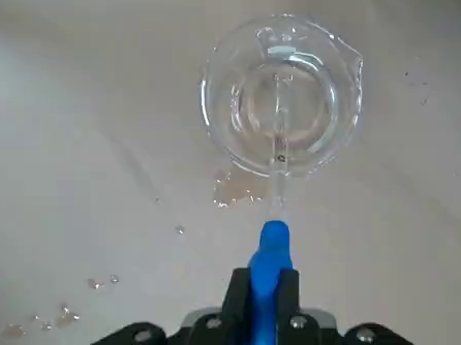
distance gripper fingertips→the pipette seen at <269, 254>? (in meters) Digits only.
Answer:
0.014
